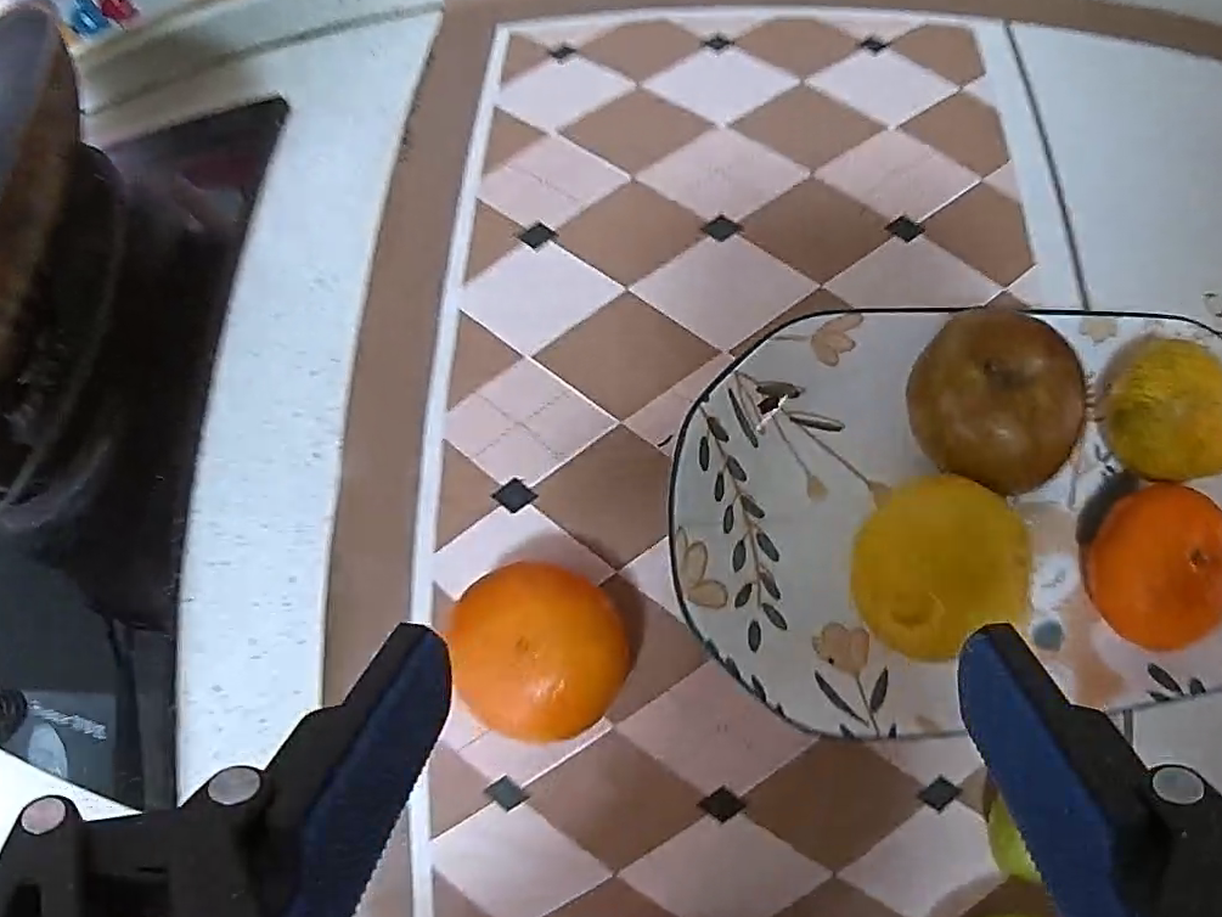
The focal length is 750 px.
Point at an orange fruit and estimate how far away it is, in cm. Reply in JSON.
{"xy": [536, 640], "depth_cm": 23.2}
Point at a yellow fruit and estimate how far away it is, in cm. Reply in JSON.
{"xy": [941, 563], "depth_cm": 21.3}
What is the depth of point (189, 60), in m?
0.39
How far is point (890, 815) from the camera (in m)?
0.25
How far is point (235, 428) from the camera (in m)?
0.31
